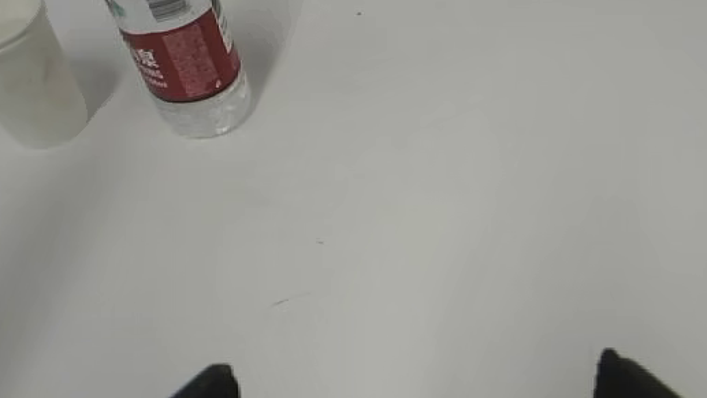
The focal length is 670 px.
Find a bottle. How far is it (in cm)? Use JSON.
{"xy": [179, 51], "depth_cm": 40.1}
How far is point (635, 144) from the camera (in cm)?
44.2
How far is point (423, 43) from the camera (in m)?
0.511
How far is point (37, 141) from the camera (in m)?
0.460
